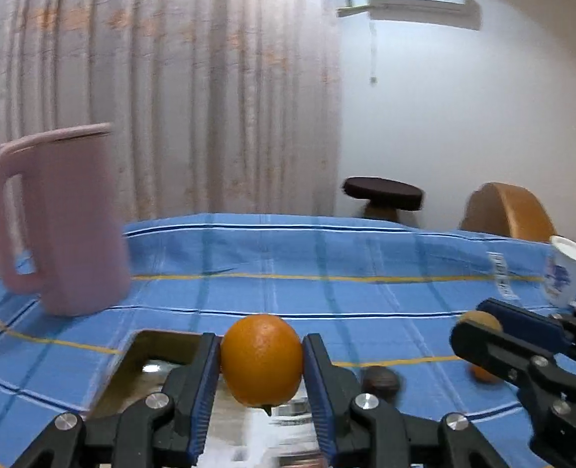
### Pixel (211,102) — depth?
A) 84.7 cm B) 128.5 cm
B

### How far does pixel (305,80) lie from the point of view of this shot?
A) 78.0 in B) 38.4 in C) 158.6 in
A

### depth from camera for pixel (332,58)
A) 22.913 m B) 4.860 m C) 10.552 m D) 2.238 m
D

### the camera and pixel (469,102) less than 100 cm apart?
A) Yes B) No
B

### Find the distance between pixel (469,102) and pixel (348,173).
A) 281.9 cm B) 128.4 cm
B

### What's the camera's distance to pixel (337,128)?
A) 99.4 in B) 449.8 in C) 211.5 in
A

